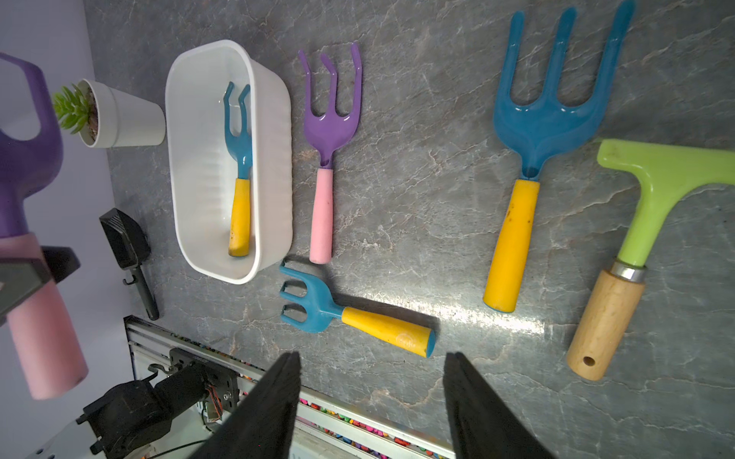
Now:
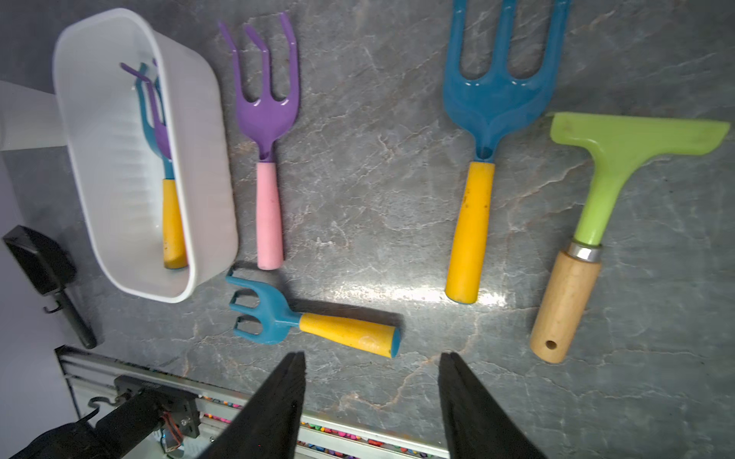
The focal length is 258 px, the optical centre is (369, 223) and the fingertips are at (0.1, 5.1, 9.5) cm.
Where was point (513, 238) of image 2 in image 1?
[554, 254]
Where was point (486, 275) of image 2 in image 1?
[525, 288]
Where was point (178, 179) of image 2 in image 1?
[255, 179]
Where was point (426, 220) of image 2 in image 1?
[468, 231]
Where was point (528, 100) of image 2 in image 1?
[576, 126]
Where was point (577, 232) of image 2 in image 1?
[621, 253]
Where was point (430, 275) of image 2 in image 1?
[469, 283]
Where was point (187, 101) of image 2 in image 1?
[267, 115]
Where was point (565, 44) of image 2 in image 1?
[616, 77]
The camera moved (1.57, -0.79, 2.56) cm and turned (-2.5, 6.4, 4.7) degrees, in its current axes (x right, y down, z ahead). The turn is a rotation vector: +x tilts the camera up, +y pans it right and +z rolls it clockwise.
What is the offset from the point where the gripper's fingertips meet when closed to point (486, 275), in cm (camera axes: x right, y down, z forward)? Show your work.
In image 1: (525, 288)
Lens distortion: small, but non-square pixels can throw off triangulation
Depth ≈ 21.5 cm
Right of the camera ≈ 9.8 cm
Down from the camera ≈ 4.1 cm
From the fingertips = (right, down, depth) - fingertips = (9.8, 4.1, 21.5) - (0.1, 5.1, 9.5) = (9.7, -1.0, 12.0) cm
Between the fingers? no
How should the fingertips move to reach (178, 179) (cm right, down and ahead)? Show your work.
In image 1: (255, 179)
Lens distortion: small
Corrected for the turn = (255, 179) rotated by (2.5, -6.4, -4.7) degrees = (214, 176)
Disparity in x = 214 - 178 = 36 px
Pixels from centre = 214 - 369 = -155 px
Depth = (focal length × move right - pixels from centre × move ahead) / disparity = (258 × 1.57 - (-155) × 2.56) / 36 = (405.06 - (-396.8)) / 36 = 801.86 / 36 = 22.3 cm
Right of the camera ≈ -16.6 cm
Down from the camera ≈ -3.6 cm
From the fingertips = (right, down, depth) - fingertips = (-16.6, -3.6, 22.3) - (0.1, 5.1, 9.5) = (-16.7, -8.7, 12.8) cm
Between the fingers? no
